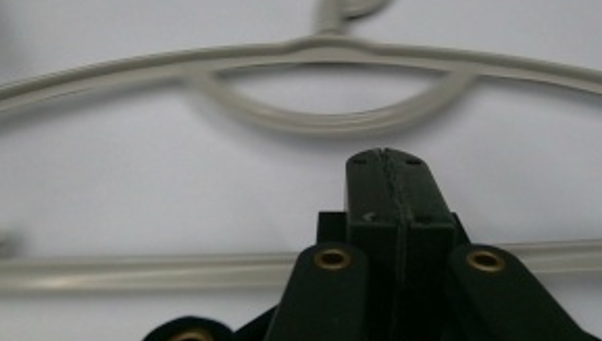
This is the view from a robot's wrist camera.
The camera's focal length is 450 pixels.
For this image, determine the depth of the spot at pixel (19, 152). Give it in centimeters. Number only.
18.8
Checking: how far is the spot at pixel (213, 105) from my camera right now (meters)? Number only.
0.190
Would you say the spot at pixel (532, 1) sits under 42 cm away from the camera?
Yes.
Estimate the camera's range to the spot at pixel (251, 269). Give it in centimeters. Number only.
14.2
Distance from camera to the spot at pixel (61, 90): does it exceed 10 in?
No.
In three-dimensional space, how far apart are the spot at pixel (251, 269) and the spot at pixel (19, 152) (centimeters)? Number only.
11.3
